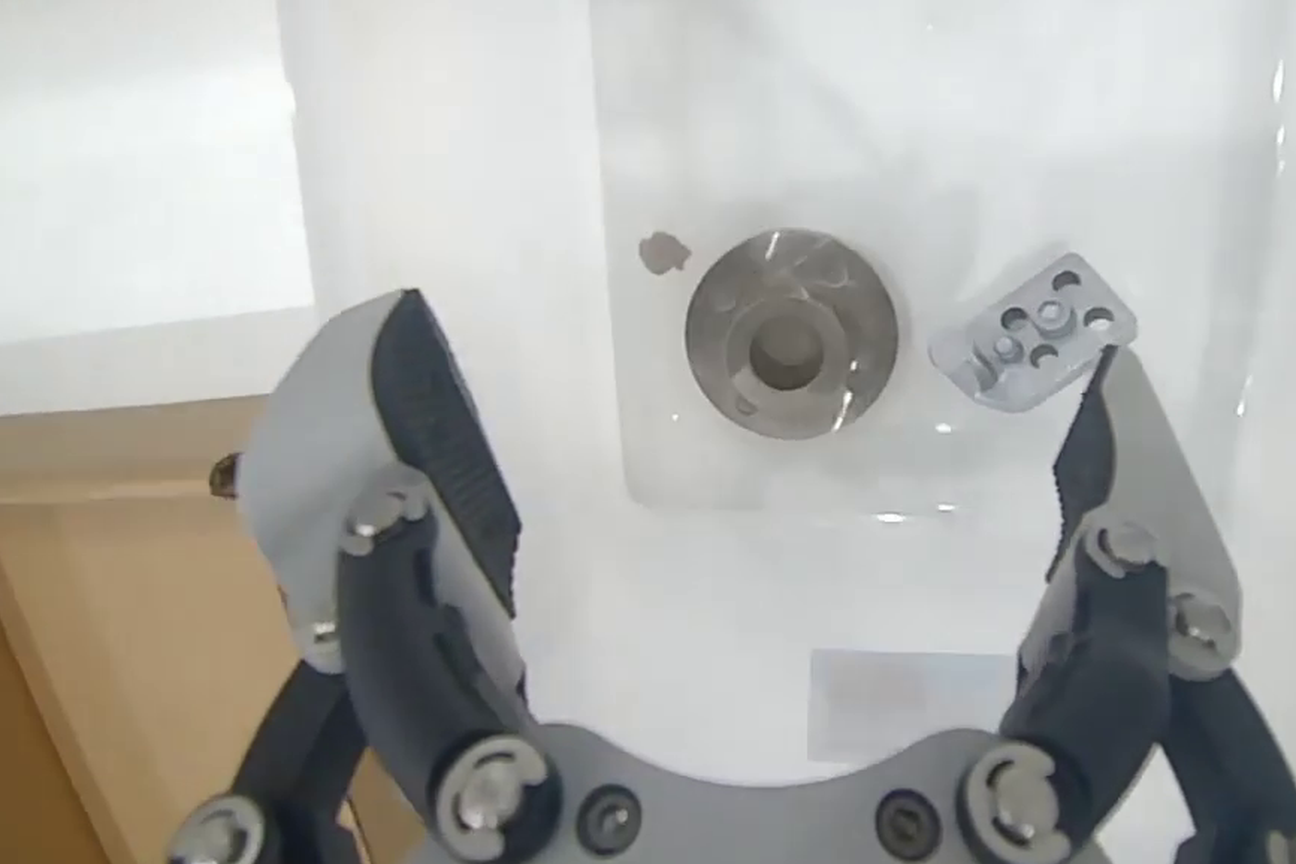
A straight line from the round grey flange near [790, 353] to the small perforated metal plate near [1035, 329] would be 62 mm long.
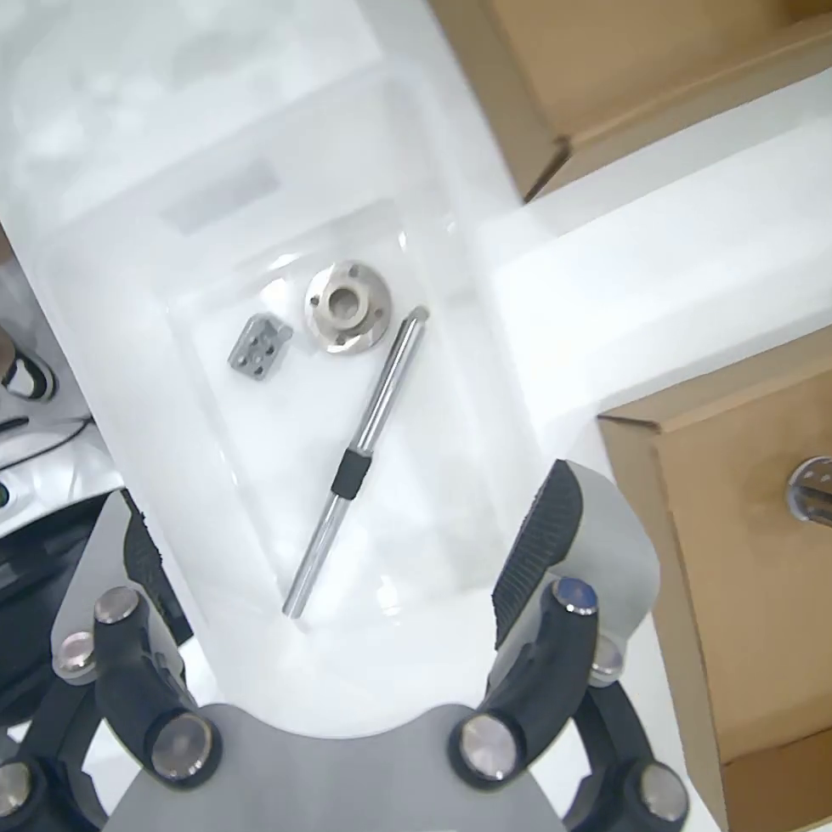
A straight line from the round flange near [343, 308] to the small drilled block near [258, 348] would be 63 mm long.
